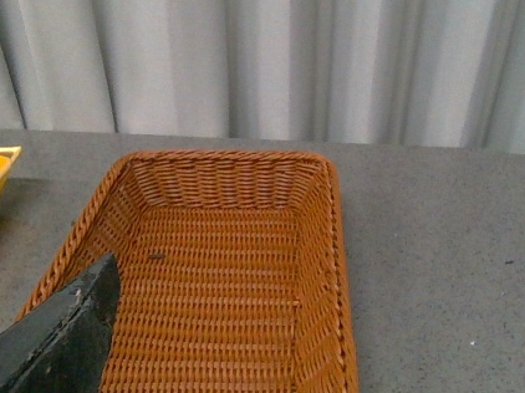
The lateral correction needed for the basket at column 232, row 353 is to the left.
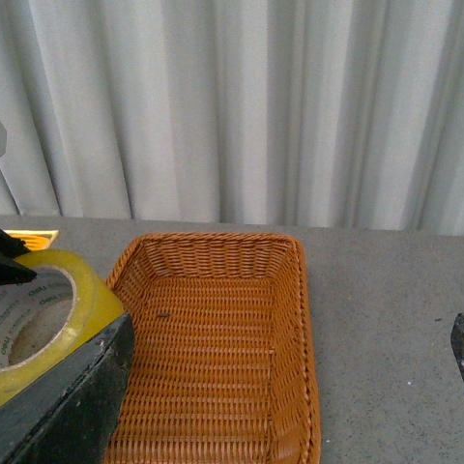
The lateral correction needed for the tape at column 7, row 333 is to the left.
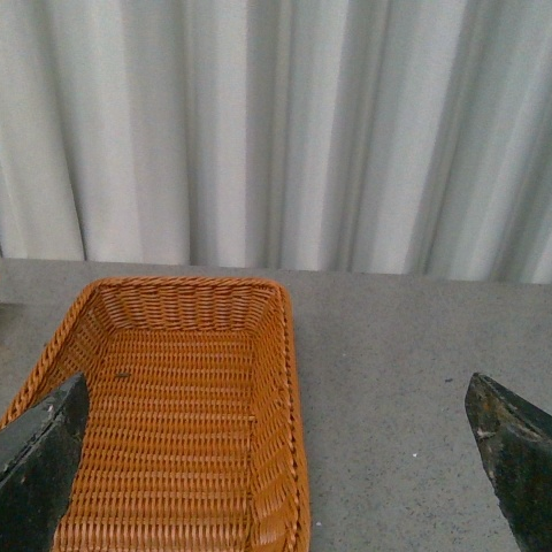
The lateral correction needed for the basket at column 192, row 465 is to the left.
